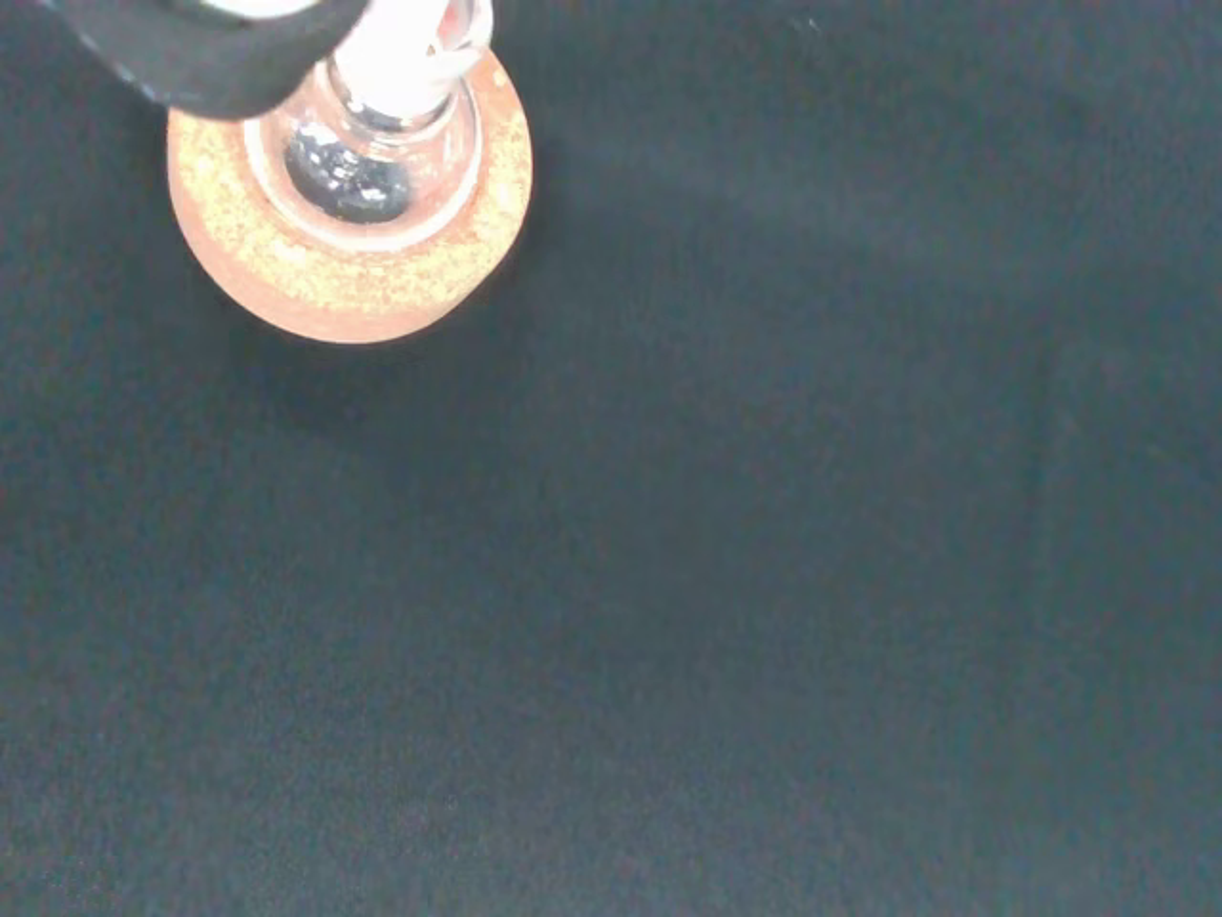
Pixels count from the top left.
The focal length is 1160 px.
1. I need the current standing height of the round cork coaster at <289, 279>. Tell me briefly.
I'd say 33 mm.
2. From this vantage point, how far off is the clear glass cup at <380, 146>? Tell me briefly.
Somewhere near 240 mm.
